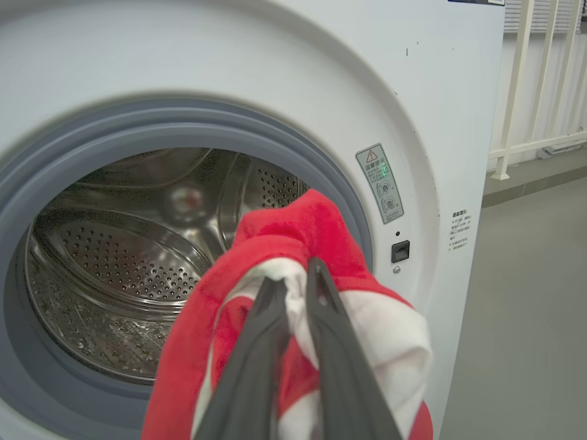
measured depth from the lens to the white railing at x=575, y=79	1227 mm
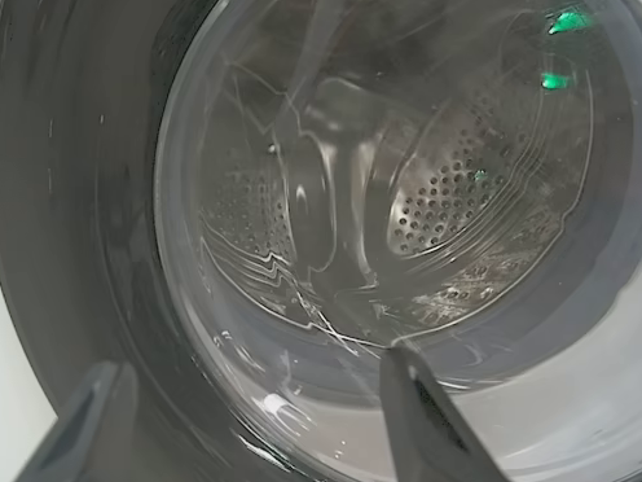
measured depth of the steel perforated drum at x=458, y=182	405 mm
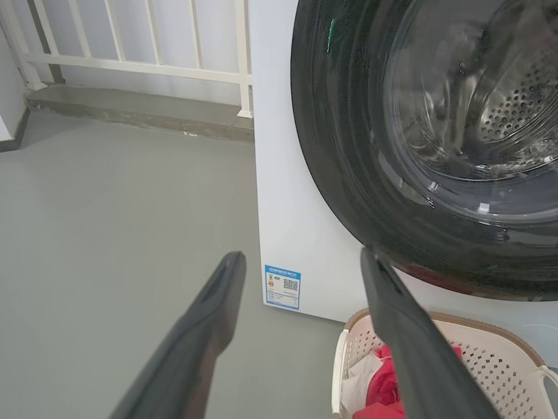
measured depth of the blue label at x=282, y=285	527 mm
